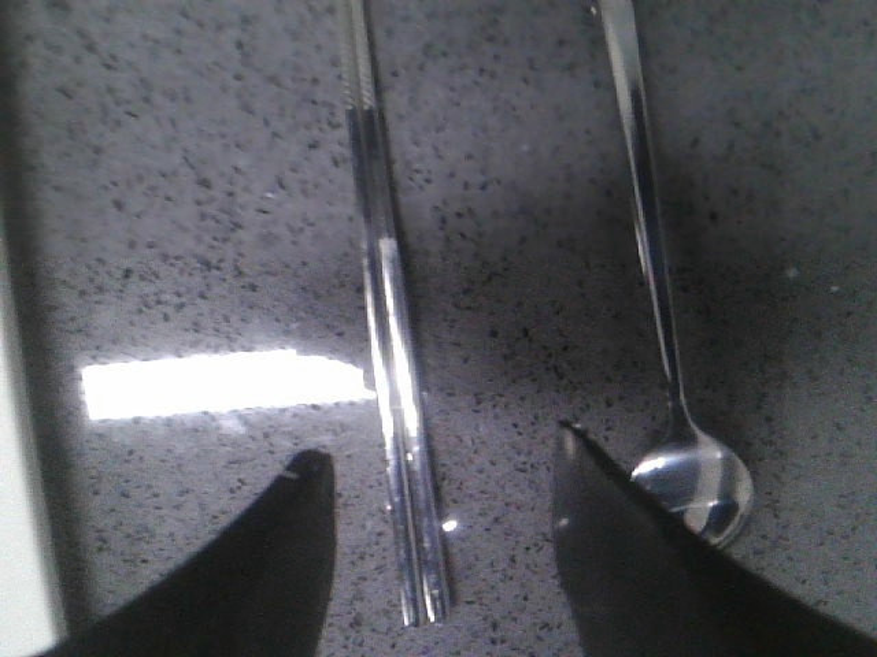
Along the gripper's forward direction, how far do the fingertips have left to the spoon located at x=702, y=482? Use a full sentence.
Counting only the direction the gripper points, the spoon located at x=702, y=482 is ahead of the jaw tips by 6.8 centimetres.
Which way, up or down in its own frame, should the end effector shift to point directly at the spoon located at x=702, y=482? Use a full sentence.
To aim directly at the spoon located at x=702, y=482, the end effector must shift, in its own frame, down.
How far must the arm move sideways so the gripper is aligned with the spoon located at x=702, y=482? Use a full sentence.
Compared with the fingertips, the spoon located at x=702, y=482 sits off to the side by 7.3 centimetres right.
